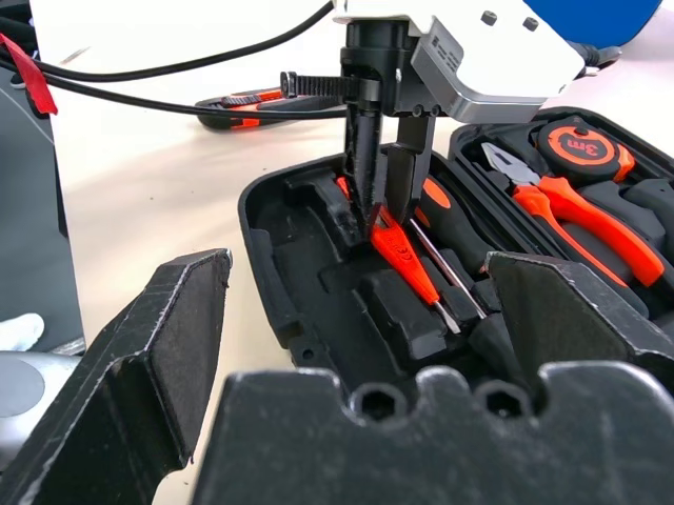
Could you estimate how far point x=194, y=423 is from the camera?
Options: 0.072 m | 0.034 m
0.072 m

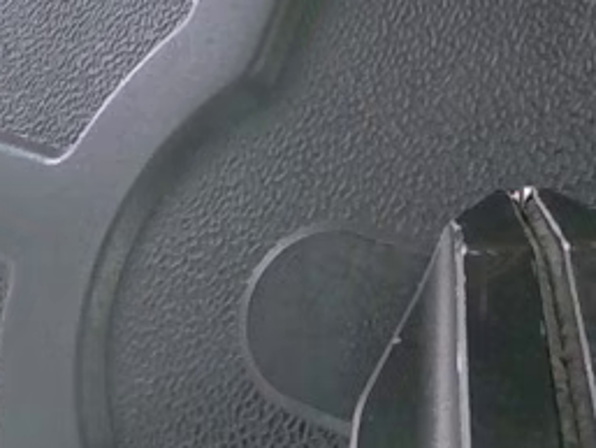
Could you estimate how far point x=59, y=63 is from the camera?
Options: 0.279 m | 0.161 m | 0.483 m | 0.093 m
0.161 m

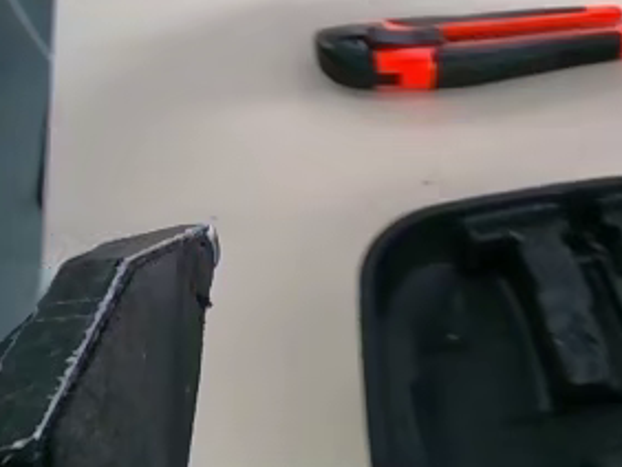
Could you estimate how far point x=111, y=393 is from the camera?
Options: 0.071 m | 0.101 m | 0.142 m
0.071 m

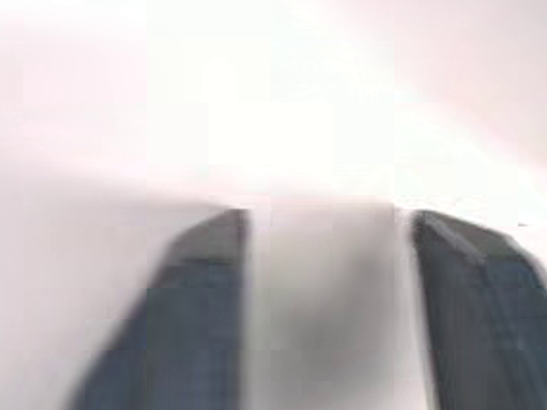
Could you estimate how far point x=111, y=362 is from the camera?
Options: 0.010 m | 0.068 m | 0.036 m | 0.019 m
0.068 m

